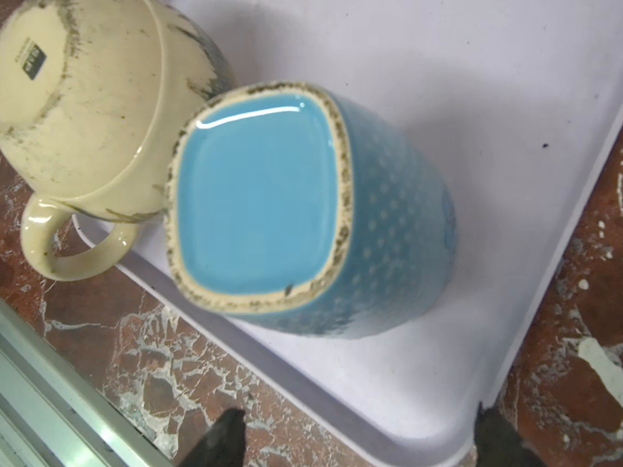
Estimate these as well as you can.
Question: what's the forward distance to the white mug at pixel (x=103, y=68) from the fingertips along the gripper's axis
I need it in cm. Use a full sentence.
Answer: Counting only the direction the gripper points, the white mug at pixel (x=103, y=68) is ahead of the jaw tips by 8cm.

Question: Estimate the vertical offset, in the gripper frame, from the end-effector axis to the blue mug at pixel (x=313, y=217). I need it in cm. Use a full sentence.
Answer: The gripper's vertical error to the blue mug at pixel (x=313, y=217), expressed in its own frame, is 5cm up.

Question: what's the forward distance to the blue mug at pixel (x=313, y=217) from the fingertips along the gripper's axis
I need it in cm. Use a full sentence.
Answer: Counting only the direction the gripper points, the blue mug at pixel (x=313, y=217) is ahead of the jaw tips by 1cm.

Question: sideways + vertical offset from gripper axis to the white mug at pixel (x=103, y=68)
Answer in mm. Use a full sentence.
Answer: The sideways and vertical offset from the gripper's axis to the white mug at pixel (x=103, y=68) is 90mm to the left and 73mm up.

